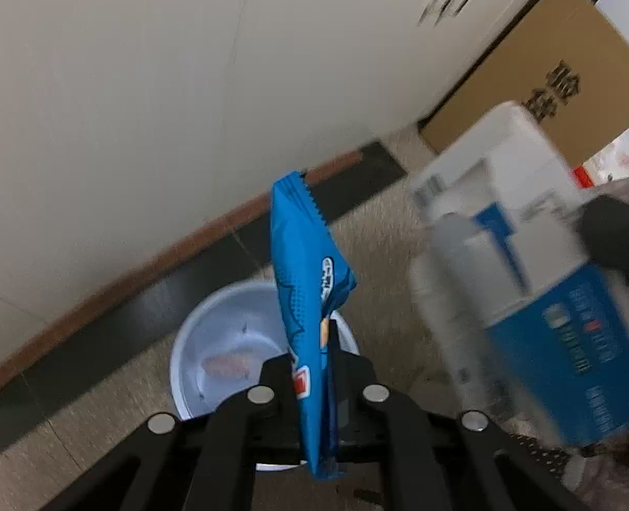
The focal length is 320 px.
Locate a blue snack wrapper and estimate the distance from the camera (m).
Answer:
(310, 277), 0.093 m

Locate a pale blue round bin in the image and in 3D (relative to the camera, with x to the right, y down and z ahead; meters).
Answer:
(217,345), at (-0.178, 0.166, 0.555)

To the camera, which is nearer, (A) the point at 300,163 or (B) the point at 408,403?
(B) the point at 408,403

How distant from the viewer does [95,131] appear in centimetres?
23.2

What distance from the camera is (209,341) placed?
0.52 metres

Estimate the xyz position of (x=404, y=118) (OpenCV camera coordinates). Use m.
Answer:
(0.278, -0.421, 0.895)

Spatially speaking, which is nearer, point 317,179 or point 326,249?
point 326,249

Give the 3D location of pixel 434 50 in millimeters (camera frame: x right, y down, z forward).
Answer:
(264, -447, 558)

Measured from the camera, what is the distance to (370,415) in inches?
2.93

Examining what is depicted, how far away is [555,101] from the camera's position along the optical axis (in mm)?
658

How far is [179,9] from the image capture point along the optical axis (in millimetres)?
181

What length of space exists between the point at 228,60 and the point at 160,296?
49.1cm

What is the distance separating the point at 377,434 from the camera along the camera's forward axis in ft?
0.23

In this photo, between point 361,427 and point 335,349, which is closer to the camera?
point 361,427

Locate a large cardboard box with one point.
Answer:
(560,65)

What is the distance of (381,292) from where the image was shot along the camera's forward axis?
0.79 m

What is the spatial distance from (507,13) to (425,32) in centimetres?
39.9

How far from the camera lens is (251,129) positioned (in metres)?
0.43

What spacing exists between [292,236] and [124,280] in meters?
0.60

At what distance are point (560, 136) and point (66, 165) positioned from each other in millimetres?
1133
